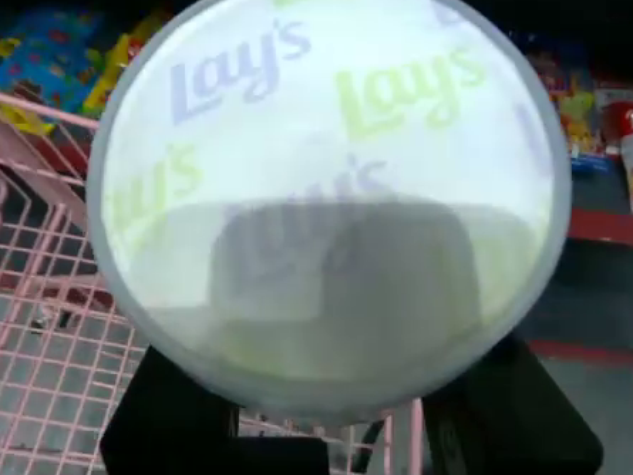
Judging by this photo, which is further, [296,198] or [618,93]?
[618,93]

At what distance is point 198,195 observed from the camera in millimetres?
70

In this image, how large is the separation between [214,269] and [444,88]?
45 millimetres

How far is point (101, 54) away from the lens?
25.40 inches

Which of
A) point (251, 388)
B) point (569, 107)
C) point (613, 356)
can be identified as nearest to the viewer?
point (251, 388)

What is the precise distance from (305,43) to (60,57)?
68.9cm

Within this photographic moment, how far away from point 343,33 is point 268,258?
41 millimetres

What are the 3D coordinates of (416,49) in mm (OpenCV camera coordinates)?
(16, -31, 76)

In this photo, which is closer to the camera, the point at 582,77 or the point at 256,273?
the point at 256,273

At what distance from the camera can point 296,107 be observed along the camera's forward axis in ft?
0.241

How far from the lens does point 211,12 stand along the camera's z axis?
0.268 ft

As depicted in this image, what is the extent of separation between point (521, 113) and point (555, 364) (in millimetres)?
1049

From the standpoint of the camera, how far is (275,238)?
67mm

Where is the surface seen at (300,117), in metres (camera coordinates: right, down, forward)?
(-0.003, -0.019, 0.073)

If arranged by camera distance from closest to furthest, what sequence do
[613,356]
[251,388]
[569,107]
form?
1. [251,388]
2. [569,107]
3. [613,356]

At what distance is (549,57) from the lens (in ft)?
2.289

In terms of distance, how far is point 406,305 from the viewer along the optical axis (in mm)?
64

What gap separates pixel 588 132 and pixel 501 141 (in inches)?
26.37

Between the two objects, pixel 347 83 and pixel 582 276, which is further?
pixel 582 276

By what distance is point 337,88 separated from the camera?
0.074 metres

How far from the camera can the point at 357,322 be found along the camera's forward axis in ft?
0.207

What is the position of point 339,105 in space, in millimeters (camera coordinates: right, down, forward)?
(3, -21, 73)
